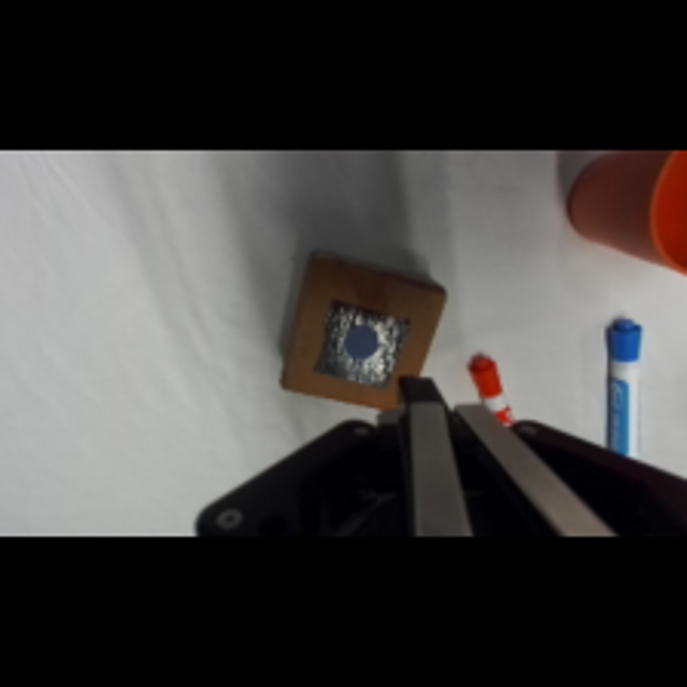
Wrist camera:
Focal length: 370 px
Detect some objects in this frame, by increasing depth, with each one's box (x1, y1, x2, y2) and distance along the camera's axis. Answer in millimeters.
orange cup: [567, 150, 687, 273]; 186 mm
brown wooden block: [282, 255, 448, 411]; 219 mm
blue marker: [607, 319, 644, 460]; 270 mm
red marker: [469, 356, 515, 426]; 274 mm

